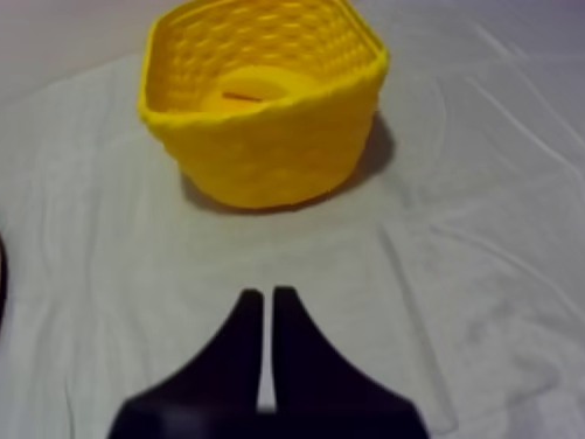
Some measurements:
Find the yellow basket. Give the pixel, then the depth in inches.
271,146, 11.6in
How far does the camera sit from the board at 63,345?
board not found
